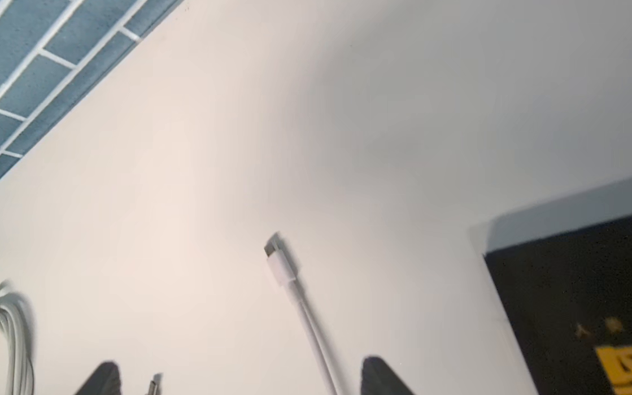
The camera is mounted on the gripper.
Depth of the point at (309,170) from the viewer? about 21.4 centimetres
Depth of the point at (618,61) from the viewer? about 16.9 centimetres
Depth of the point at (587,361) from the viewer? about 15.0 centimetres
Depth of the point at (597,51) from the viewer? about 17.2 centimetres
